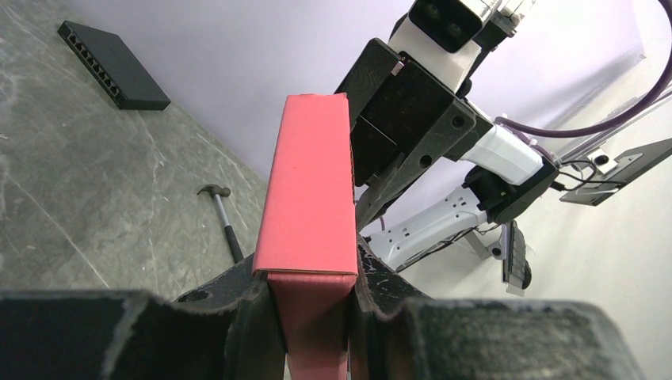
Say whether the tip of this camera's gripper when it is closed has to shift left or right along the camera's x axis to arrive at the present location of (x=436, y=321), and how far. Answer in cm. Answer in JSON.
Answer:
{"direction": "right", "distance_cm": 1.6}

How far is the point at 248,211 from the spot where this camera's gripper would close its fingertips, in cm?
52.9

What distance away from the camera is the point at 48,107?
43.7 centimetres

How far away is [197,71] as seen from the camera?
0.72 metres

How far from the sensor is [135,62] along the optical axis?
0.62 m

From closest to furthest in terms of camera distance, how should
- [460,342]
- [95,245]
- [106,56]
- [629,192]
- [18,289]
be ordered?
[460,342] → [18,289] → [95,245] → [106,56] → [629,192]

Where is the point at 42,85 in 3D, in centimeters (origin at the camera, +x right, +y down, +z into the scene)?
(-39.0, -14.2, 45.1)

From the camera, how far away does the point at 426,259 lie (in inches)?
48.85

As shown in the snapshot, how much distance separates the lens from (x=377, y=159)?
0.839 ft

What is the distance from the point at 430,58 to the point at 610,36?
2.628 ft

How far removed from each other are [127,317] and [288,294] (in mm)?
46

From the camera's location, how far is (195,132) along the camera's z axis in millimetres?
681

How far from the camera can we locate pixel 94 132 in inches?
18.59

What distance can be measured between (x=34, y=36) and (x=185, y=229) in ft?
1.18

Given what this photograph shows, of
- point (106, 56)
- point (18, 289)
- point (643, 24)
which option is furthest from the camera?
point (643, 24)

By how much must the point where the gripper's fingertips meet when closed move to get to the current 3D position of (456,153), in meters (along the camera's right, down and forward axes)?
(0.135, -0.058, 0.214)

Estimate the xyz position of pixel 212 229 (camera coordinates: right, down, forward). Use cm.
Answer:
(-19.4, 6.0, 54.1)

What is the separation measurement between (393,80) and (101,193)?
0.39 metres

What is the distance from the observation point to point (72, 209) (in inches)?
14.83

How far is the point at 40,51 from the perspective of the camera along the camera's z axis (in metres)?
0.48

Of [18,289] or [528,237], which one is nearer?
[18,289]

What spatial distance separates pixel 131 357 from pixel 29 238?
404 millimetres

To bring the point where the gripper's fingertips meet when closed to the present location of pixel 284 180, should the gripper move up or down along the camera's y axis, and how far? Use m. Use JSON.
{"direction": "up", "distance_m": 0.021}

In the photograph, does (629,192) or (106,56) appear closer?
(106,56)

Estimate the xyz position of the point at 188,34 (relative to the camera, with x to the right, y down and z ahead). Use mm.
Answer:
(-296, -318, 685)

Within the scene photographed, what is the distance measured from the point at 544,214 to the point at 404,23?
1.21 meters
